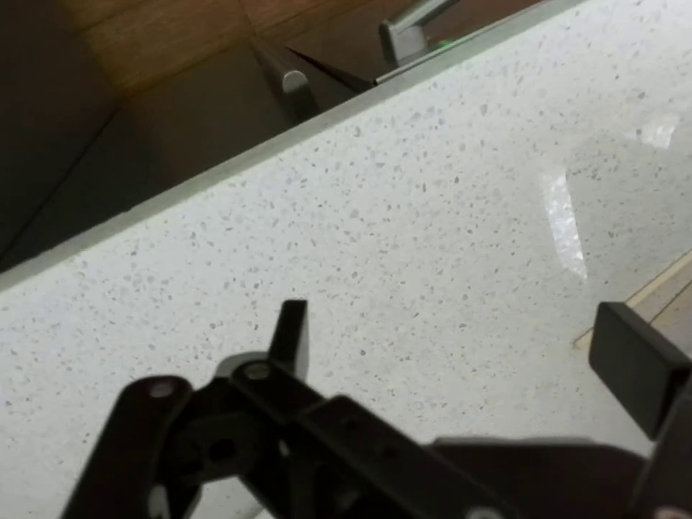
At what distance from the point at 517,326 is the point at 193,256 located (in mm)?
210

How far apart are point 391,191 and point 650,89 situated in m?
0.158

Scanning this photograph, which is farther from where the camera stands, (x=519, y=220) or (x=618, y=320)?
(x=519, y=220)

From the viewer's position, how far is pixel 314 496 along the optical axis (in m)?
0.099

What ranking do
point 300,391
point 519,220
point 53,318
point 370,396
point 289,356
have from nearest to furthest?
point 300,391, point 289,356, point 53,318, point 519,220, point 370,396

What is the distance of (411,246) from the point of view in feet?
0.991

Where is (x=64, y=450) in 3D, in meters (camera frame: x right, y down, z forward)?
(-0.163, 0.111, 0.307)

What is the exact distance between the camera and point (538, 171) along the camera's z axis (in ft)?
0.987

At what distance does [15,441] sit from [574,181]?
352 mm

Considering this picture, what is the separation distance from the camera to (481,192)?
0.979 feet

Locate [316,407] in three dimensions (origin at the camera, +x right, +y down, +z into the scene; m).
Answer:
(-0.005, 0.027, 0.095)

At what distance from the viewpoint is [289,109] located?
34.7 cm

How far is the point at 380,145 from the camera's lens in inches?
10.75

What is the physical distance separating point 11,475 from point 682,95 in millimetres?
443

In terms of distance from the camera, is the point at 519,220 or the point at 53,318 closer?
the point at 53,318

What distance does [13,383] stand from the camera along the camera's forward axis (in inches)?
11.11

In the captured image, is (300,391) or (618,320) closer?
(300,391)

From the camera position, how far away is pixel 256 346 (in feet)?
1.011

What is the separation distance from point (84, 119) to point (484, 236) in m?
0.652

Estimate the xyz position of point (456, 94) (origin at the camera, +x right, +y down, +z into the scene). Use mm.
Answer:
(57, -85, 272)

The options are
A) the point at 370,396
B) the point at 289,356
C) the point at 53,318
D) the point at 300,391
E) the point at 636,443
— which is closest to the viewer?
the point at 300,391

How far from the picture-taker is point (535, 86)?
0.917 feet

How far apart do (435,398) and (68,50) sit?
85.9 centimetres
